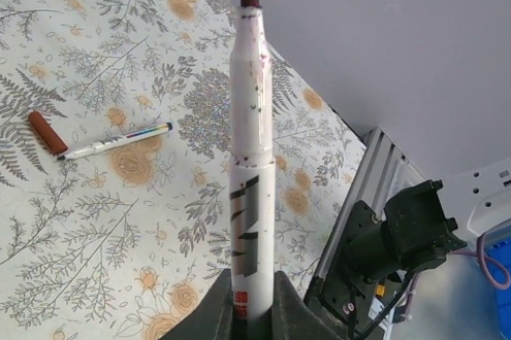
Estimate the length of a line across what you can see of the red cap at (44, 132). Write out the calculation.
Actual size ≈ 4.4 cm
Opposite edges: (29, 113), (61, 152)
Size in pixels = √((61 - 29)² + (152 - 113)²) = 50 px
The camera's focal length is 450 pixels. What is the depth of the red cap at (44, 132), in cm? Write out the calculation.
Distance from the camera = focal length · actual size / size in pixels = 450 · 4.4 / 50 = 39.6 cm
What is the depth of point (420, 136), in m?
0.782
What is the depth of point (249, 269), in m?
0.100
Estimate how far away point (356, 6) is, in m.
0.680
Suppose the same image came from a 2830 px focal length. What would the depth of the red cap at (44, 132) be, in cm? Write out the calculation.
Distance from the camera = focal length · actual size / size in pixels = 2830 · 4.4 / 50 = 249.0 cm
